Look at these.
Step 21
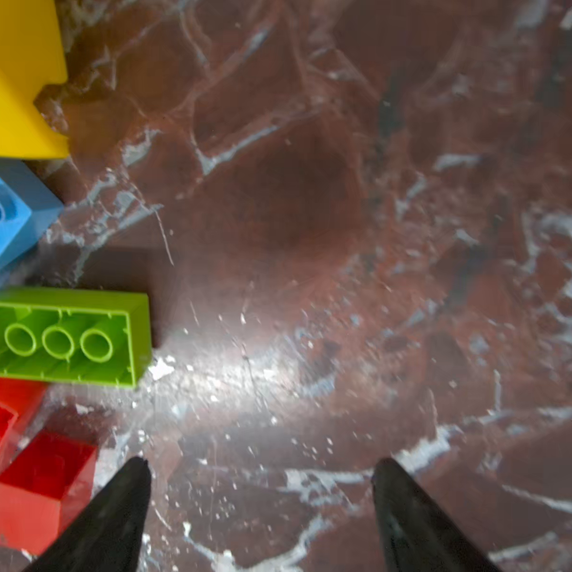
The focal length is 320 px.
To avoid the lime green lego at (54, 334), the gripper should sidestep right.
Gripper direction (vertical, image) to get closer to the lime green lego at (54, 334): up.
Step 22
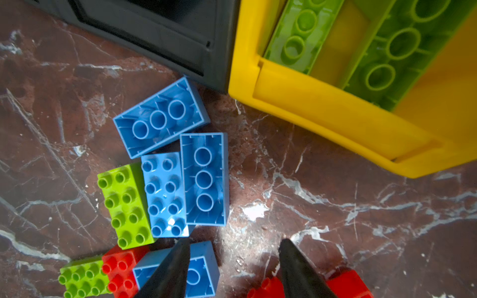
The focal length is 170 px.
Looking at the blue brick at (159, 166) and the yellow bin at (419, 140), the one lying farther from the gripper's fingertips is the yellow bin.
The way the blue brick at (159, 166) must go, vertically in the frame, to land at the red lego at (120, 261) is down.
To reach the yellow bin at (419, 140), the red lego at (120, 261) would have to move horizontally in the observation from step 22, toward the right.
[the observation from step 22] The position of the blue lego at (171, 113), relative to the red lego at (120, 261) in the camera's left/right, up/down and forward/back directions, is 5.1 cm right, 11.2 cm up and 2.0 cm back.
